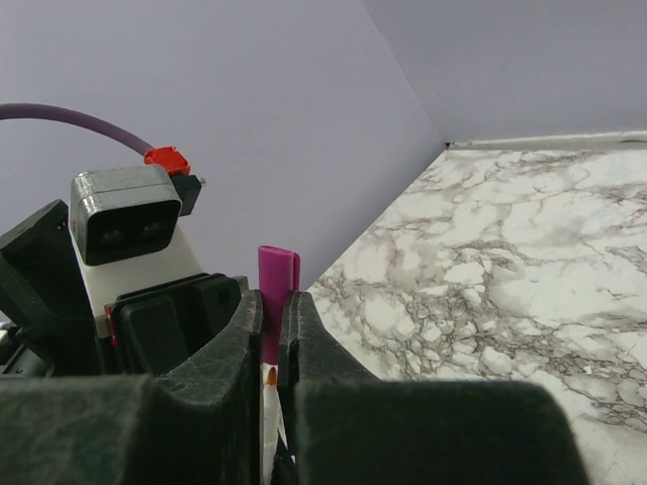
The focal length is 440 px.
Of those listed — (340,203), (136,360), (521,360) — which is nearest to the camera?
(136,360)

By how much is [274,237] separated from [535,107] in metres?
0.469

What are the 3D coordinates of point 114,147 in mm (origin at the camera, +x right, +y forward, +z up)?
(-309, 632, 141)

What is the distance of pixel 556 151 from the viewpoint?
2.166ft

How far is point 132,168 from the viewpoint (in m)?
0.191

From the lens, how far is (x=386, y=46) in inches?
32.30

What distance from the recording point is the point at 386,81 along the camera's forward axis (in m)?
0.833

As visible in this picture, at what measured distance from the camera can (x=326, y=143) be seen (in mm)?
794

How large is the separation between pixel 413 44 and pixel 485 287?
18.37 inches

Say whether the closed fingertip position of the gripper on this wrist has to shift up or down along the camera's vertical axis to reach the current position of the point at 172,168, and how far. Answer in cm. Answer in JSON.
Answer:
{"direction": "up", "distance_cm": 5.7}

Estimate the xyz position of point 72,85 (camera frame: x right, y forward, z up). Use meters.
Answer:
(-0.354, 0.596, 0.222)

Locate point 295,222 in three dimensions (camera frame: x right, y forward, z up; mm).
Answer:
(-51, 790, 35)

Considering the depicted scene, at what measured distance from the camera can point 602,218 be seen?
0.515m

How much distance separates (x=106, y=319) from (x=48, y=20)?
579 mm

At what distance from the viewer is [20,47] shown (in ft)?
1.841

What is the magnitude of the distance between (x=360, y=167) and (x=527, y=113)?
0.290 meters

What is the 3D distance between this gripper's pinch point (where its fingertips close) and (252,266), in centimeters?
62.7

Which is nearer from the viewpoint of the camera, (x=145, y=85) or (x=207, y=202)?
(x=145, y=85)

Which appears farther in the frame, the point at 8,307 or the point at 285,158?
the point at 285,158

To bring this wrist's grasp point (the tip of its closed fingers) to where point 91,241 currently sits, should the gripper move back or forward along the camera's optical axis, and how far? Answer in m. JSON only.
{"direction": "forward", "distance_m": 0.034}

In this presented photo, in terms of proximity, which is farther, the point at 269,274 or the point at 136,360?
the point at 136,360

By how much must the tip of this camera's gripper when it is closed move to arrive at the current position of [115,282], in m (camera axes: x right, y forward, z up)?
(-0.082, 0.051, 0.001)

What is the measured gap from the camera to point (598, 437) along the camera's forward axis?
0.354m

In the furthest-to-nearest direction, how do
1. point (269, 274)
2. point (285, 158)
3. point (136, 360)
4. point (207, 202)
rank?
point (285, 158)
point (207, 202)
point (136, 360)
point (269, 274)

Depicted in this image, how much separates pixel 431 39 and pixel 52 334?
0.719 meters

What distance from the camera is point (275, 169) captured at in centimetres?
75.6

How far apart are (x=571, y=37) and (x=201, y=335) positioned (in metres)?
0.610
